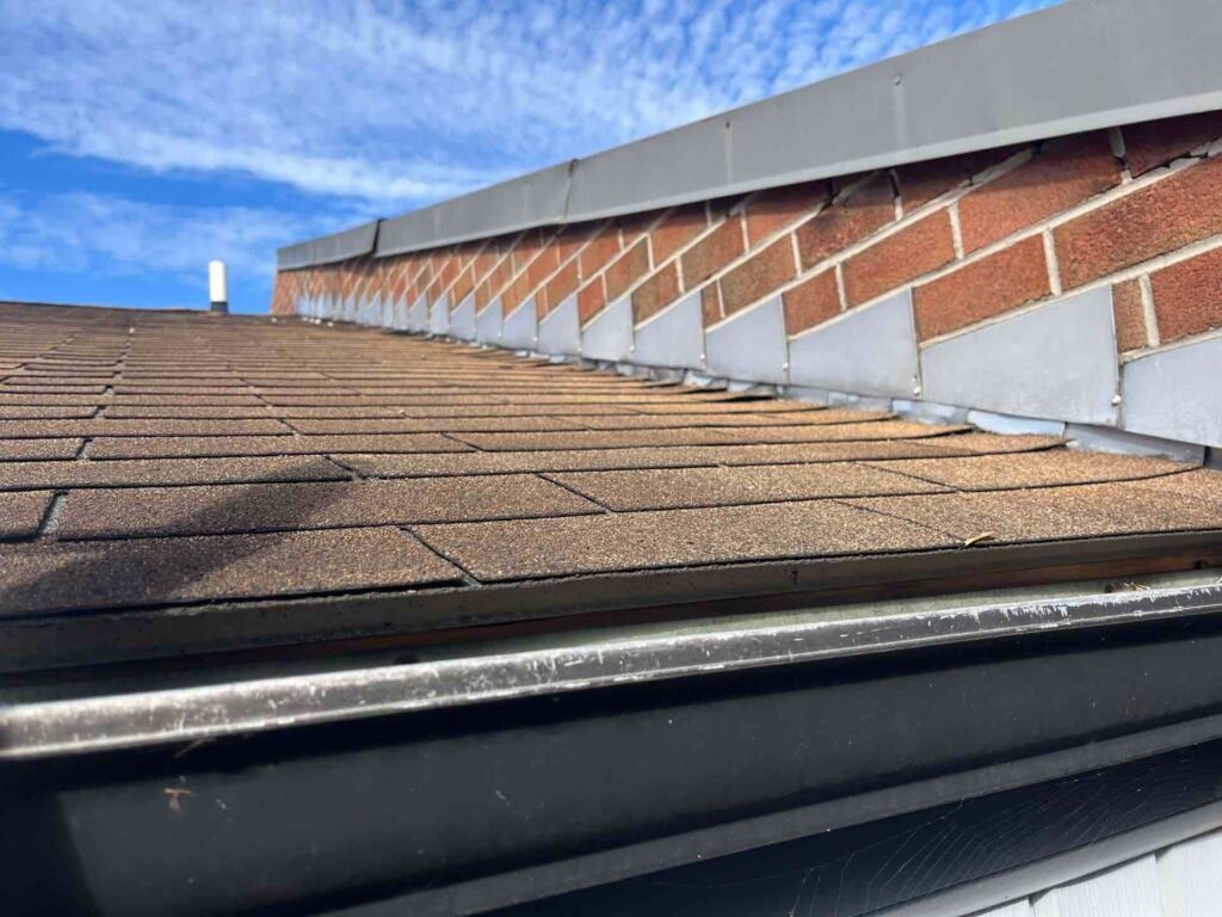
**Question:** What's the camera depth reading for the shingle @ (309, 504) in meters? Round it.
**Answer:** 0.76 m

**Question:** Which one is closer to the lens, point (975, 285) or point (1154, 711), in this image?
**Answer:** Point (1154, 711)

**Question:** Which one is closer to the lens, point (82, 638) or the brown brick @ (1038, 189), in this image?
**Answer:** Point (82, 638)

**Question:** how far is it point (975, 285) to the brown brick @ (1038, 189)
(in meters) Round it.
**Answer:** 0.10 m

**Question:** Checking: how far is point (345, 730) from my camera right now in meters? Round it.
**Answer:** 0.58 m

